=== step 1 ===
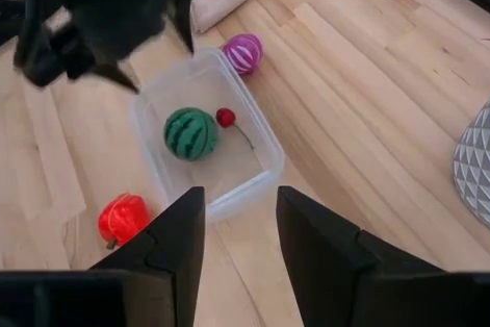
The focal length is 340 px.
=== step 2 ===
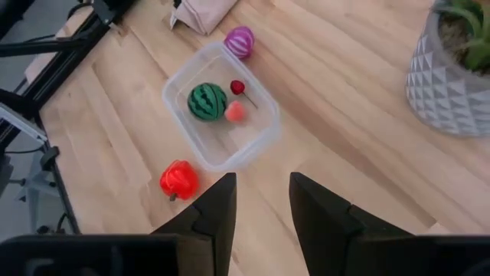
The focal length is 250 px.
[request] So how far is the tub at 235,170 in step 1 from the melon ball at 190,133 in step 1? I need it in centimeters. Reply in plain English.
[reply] Somewhere around 6.9 centimeters.
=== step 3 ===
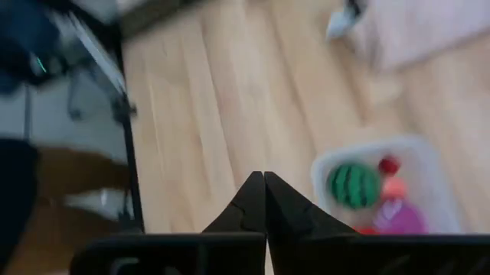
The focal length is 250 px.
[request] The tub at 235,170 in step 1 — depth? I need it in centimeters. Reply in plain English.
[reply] The camera is 39.2 centimeters from the tub at 235,170 in step 1.
